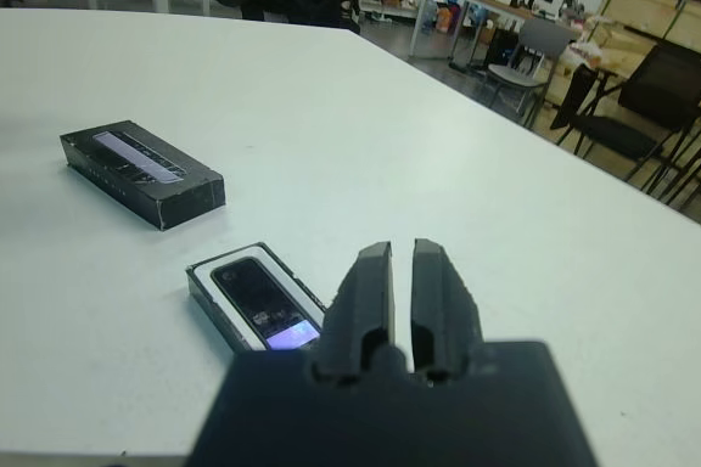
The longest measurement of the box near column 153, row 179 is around 115 mm.
